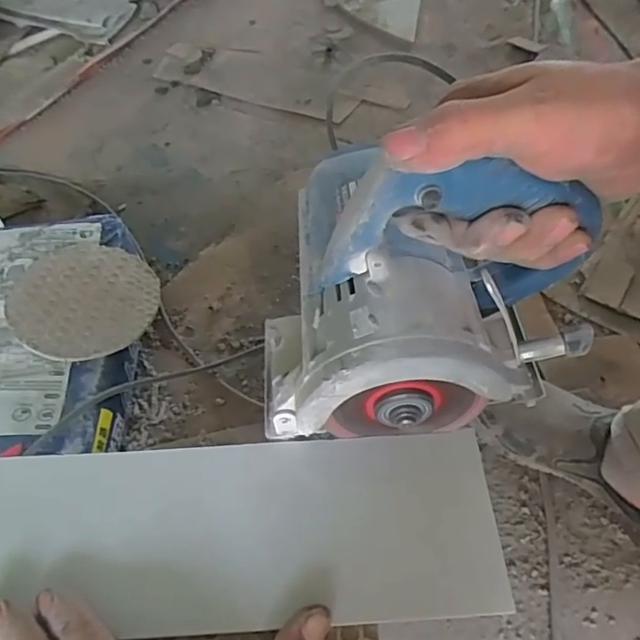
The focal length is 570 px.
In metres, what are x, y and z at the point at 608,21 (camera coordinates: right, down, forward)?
(0.612, -0.634, 1.217)

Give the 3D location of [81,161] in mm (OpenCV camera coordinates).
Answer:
(-397, -264, 956)

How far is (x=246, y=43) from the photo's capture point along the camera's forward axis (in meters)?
1.158

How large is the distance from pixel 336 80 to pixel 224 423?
0.711 meters

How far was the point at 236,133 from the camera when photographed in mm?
976

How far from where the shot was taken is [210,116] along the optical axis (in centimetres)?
100.5

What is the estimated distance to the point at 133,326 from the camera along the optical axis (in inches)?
25.53

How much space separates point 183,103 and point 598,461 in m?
0.874

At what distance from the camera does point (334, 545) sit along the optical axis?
1.095 feet

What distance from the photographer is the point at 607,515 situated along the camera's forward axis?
609 mm

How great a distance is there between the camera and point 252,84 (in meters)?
1.071

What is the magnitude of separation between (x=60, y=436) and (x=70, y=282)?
19.5 centimetres

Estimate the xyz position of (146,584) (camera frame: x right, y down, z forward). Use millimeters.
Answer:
(-96, 146, 317)

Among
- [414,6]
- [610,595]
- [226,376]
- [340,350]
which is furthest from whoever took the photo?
[414,6]

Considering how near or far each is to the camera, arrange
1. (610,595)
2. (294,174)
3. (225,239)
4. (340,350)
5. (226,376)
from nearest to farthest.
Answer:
1. (340,350)
2. (610,595)
3. (226,376)
4. (225,239)
5. (294,174)

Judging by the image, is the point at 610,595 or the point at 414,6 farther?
the point at 414,6

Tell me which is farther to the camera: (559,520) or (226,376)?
(226,376)

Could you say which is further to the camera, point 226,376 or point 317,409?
point 226,376

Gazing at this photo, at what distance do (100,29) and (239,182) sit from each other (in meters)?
0.525

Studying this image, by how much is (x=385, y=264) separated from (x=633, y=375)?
537mm

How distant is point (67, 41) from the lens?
112.9 centimetres

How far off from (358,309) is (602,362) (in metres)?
0.524

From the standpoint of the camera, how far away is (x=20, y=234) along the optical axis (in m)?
0.726
